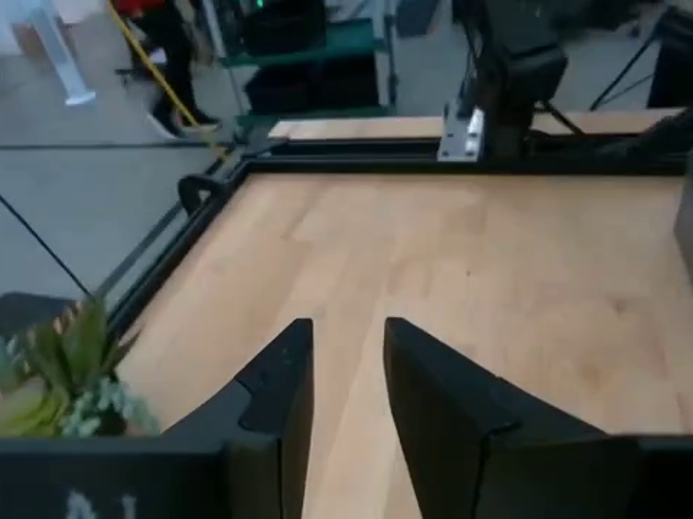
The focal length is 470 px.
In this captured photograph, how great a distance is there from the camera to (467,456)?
0.067 metres

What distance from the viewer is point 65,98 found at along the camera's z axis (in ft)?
13.475

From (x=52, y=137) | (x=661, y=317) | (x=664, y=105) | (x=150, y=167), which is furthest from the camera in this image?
(x=52, y=137)

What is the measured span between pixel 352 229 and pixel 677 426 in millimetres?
354

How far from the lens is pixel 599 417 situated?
0.354m

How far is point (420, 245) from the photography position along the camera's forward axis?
533 mm

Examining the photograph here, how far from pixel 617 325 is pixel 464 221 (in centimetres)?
19.6

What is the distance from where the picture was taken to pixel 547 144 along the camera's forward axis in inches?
24.57

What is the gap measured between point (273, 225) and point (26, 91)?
17.425 ft

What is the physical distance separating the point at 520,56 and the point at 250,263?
384mm

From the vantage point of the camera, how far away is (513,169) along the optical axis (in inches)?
24.03

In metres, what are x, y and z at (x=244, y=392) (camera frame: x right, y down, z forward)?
(-0.015, 0.020, 0.068)

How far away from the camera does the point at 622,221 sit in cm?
51.7

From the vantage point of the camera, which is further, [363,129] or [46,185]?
[46,185]

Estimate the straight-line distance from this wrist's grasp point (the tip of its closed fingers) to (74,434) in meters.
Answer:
0.307

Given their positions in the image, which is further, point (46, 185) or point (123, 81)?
point (123, 81)

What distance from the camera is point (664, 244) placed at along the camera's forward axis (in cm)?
48.4

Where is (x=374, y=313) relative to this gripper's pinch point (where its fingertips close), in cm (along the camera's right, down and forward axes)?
(2.6, 3.3, 35.2)

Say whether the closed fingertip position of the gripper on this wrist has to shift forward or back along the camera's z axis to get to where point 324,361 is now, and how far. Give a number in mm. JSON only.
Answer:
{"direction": "forward", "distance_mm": 316}

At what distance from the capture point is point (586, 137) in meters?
0.616

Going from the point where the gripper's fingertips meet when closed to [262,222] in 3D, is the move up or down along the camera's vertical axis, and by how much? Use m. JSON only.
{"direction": "up", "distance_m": 0.068}

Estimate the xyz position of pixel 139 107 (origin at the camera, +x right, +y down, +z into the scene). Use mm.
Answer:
(-1672, -1229, 3641)

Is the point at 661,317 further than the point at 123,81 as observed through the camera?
No

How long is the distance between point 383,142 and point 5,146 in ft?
12.955

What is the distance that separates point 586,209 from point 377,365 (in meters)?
0.308

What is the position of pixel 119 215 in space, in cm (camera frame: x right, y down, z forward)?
(-120.5, -23.3, 238.0)

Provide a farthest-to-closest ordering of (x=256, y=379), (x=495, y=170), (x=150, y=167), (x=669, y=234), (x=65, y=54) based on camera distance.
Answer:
(x=65, y=54) → (x=150, y=167) → (x=495, y=170) → (x=669, y=234) → (x=256, y=379)
